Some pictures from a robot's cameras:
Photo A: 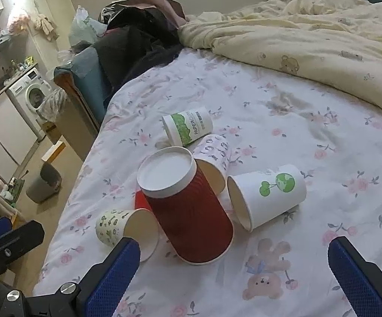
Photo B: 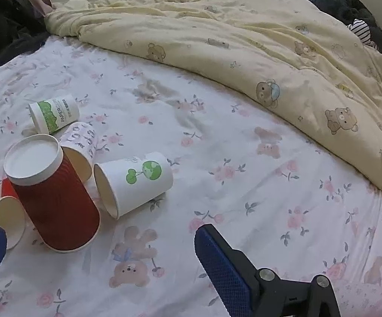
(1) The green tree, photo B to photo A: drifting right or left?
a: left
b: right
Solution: b
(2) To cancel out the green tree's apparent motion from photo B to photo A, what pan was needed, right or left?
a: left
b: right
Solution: b
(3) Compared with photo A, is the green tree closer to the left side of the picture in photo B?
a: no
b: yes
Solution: b
